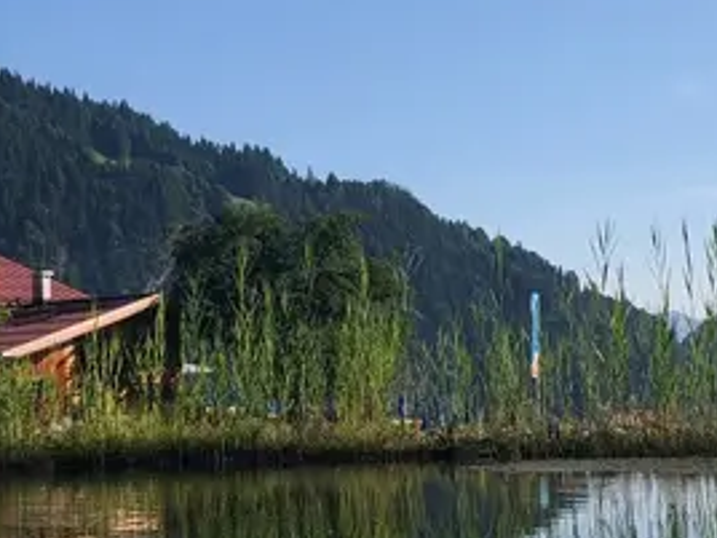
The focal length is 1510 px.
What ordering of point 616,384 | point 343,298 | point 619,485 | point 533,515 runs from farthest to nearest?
point 343,298 > point 616,384 > point 619,485 > point 533,515

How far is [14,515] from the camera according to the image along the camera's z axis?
512 inches

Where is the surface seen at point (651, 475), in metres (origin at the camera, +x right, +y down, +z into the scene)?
(3.11, 2.19, 15.94)

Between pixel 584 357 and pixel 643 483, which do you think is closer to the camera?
pixel 643 483

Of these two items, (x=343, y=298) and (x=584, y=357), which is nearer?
(x=584, y=357)

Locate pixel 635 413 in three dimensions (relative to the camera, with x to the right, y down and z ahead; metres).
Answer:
(3.43, 1.79, 18.64)

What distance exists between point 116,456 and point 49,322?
16.9m

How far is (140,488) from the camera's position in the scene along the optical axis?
15655 mm

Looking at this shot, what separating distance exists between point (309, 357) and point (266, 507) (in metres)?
6.71

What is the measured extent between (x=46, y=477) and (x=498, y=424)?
5.67 m

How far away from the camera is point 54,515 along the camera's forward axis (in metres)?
12.8

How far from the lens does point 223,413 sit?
19.2 meters

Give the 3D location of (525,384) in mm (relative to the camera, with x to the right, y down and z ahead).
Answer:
(2170, 1496, 19526)

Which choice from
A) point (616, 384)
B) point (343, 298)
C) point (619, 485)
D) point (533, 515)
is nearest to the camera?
point (533, 515)

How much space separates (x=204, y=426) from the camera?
61.6 feet

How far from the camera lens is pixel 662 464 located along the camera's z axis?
55.9 ft

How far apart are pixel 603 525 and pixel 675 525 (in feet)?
1.80

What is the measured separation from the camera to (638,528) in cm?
1111

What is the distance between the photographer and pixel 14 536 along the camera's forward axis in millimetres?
11286

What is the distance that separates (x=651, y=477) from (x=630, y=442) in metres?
2.42

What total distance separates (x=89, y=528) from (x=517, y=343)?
891 centimetres

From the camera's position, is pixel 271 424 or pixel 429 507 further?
pixel 271 424

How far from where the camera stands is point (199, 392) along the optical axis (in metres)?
19.7
